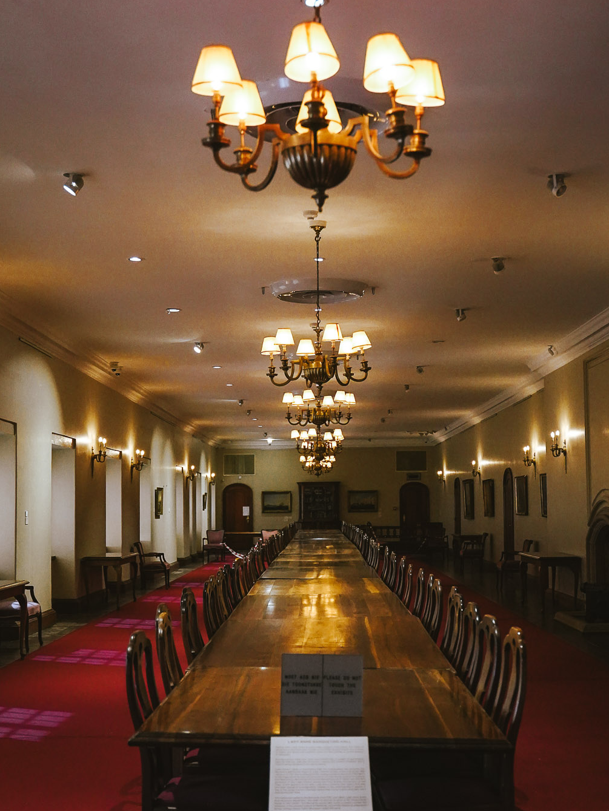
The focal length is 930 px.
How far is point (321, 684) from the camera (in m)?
3.090
